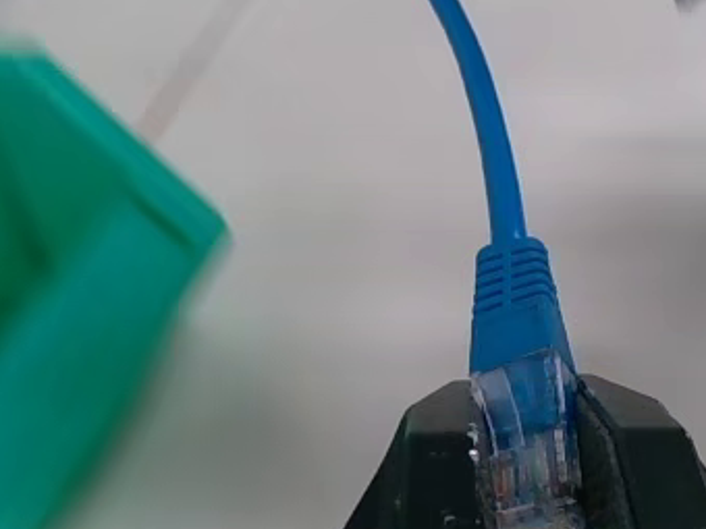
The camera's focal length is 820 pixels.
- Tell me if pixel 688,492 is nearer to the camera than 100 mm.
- yes
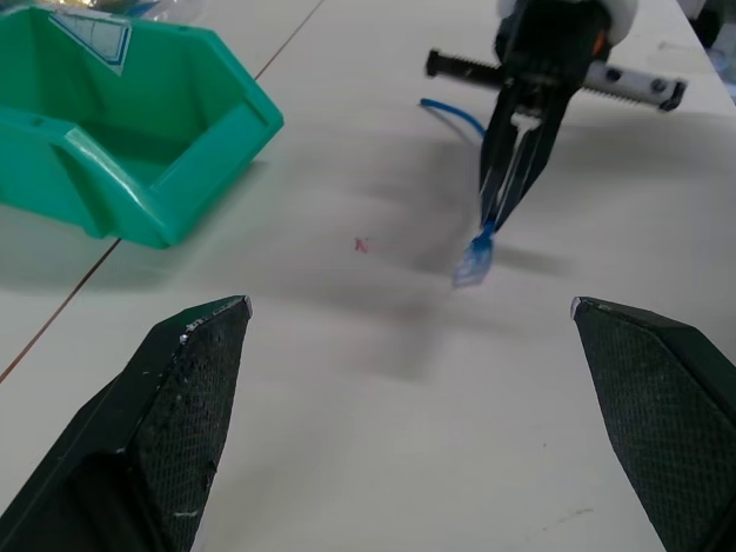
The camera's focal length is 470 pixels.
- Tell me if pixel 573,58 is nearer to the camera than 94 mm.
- no
